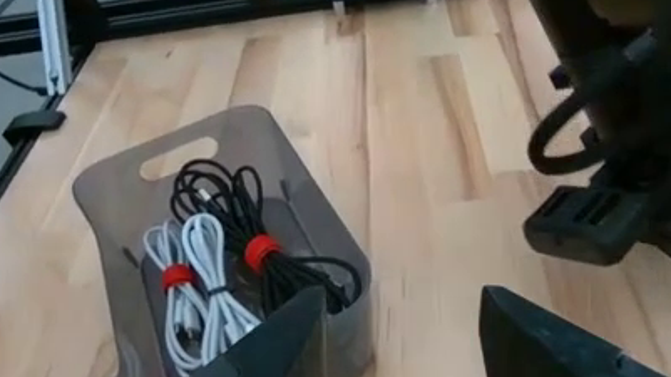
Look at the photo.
Q: If the hand keeps moving straight where it points, how far until the fingertips are level with the grey translucent tray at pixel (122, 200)?
A) 25.7 cm B) 13.2 cm C) 6.8 cm D) 3.5 cm
A: A
Q: is the grey translucent tray left of the jaws
A) No B) Yes
A: B
